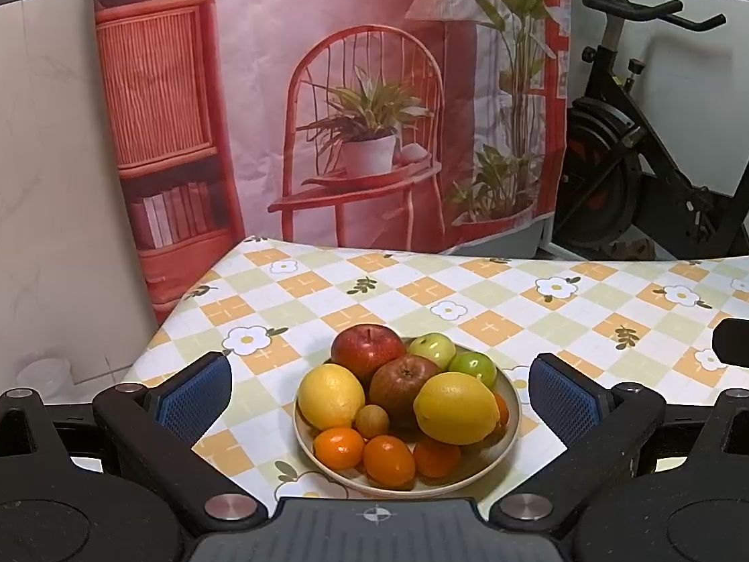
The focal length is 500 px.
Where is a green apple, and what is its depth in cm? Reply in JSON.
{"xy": [434, 345], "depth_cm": 46.0}
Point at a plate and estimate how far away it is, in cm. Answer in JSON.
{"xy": [483, 457], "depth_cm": 37.1}
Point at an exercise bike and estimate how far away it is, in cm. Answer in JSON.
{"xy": [609, 194], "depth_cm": 148.7}
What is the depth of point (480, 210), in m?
1.37
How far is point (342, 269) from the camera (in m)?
0.69
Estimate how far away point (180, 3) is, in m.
0.76
